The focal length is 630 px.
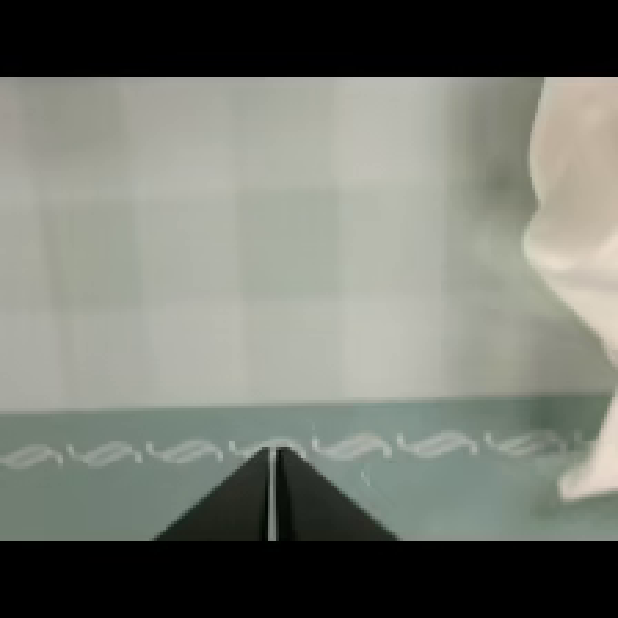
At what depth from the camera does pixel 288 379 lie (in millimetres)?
273

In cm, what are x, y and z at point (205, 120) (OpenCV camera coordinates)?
(-2.5, -8.8, 24.8)

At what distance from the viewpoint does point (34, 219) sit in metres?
0.258

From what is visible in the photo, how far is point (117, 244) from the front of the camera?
26.0 cm

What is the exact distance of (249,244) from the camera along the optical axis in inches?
10.21

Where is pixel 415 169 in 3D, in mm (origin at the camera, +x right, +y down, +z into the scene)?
(58, -68, 248)

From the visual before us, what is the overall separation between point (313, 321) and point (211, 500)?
12.8 cm

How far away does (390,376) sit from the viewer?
0.271 meters

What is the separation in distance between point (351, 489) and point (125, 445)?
4.00 inches

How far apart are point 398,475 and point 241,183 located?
14.2cm

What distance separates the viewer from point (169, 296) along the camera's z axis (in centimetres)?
26.6

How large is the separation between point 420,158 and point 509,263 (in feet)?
0.182

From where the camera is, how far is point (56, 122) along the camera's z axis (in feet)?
0.823

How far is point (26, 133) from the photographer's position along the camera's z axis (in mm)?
252

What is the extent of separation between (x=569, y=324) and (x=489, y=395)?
0.141 ft

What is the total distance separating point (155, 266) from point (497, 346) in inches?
5.78

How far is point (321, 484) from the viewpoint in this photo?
0.165 m

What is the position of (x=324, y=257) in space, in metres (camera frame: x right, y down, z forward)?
(0.023, -0.035, 0.258)
